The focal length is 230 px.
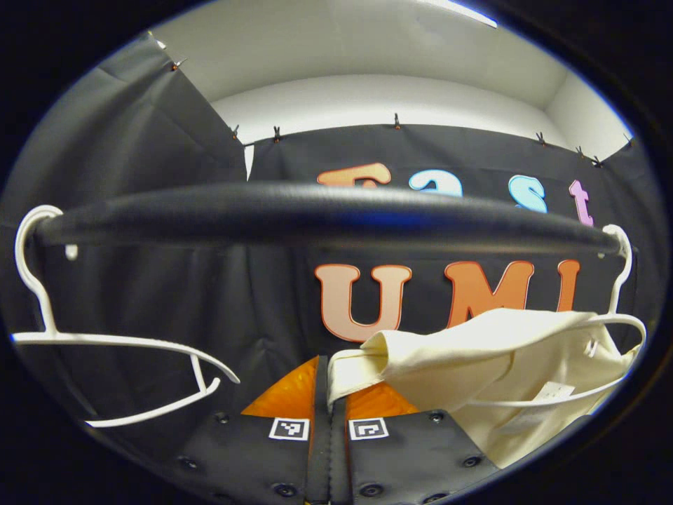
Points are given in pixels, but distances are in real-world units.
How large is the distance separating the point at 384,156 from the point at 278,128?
2.165 feet

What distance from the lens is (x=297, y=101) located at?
43.79 inches

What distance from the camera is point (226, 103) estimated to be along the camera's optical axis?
4.202 ft

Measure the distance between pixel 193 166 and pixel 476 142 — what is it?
1.134 meters

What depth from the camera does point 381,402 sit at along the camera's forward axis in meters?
0.083

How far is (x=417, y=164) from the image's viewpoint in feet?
2.649

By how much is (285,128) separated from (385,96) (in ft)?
2.069

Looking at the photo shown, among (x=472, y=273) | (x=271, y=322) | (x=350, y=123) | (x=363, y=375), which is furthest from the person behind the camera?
(x=350, y=123)

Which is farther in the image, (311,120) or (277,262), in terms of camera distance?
(311,120)

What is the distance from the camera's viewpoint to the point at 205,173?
2.204ft

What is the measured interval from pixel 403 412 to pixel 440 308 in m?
0.668

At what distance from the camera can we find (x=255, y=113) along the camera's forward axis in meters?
1.150

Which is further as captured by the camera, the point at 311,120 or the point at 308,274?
the point at 311,120

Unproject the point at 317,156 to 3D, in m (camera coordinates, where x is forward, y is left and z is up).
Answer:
(0.938, 0.085, 0.501)

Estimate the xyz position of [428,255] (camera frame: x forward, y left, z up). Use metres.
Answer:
(0.697, -0.305, -0.011)

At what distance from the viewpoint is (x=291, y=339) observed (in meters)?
0.794

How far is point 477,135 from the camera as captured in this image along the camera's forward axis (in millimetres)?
735
